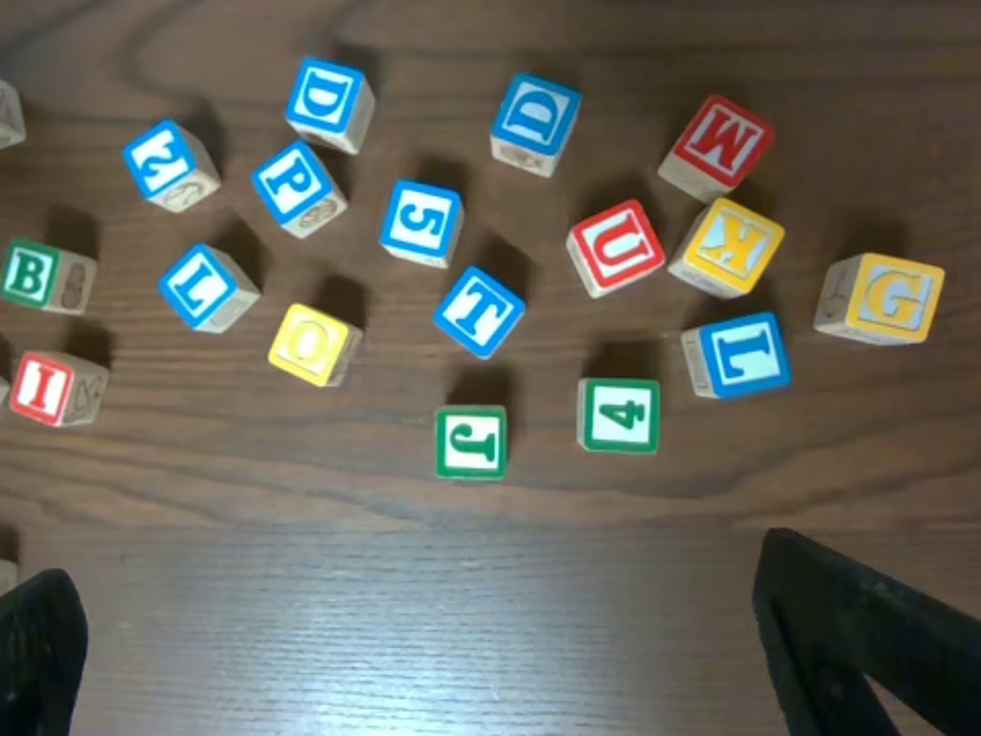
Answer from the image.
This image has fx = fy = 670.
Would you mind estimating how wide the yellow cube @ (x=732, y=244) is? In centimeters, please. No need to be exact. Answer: 3
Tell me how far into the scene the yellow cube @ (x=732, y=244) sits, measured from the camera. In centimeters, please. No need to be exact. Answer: 27
